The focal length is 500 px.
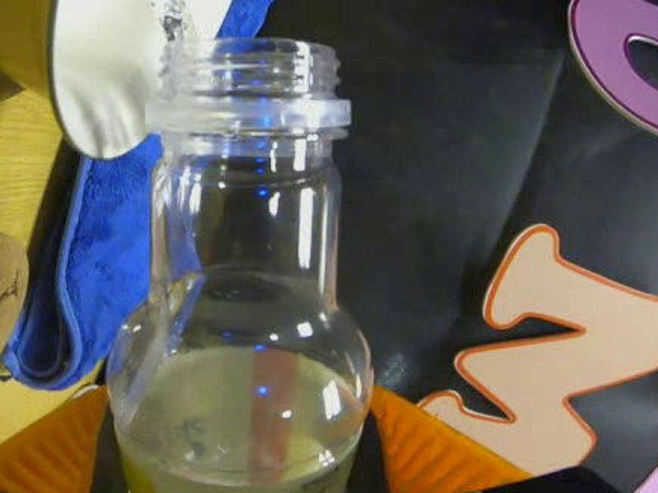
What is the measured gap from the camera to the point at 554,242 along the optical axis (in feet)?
1.48

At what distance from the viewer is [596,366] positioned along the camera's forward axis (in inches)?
18.63

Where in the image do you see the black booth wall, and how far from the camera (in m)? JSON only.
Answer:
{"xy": [484, 3], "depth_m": 0.430}

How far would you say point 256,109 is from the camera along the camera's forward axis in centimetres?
8.0

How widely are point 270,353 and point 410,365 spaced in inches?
15.94

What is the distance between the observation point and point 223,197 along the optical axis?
86mm

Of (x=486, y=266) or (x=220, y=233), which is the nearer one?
(x=220, y=233)

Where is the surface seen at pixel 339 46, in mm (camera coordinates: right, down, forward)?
(16, -225, 441)

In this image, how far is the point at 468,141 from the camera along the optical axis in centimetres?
44.3

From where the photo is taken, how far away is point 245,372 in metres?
0.09

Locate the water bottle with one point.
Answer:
(242, 336)

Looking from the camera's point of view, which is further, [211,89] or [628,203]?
[628,203]

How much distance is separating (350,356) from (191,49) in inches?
3.10

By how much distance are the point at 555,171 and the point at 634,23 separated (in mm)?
226

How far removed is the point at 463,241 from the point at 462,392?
0.18 meters

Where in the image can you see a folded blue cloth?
(99,247)

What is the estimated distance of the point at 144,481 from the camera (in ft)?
0.31

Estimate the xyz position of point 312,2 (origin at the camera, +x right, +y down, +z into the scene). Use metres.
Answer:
(-0.009, -0.284, 0.438)

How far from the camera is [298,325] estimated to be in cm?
9.5
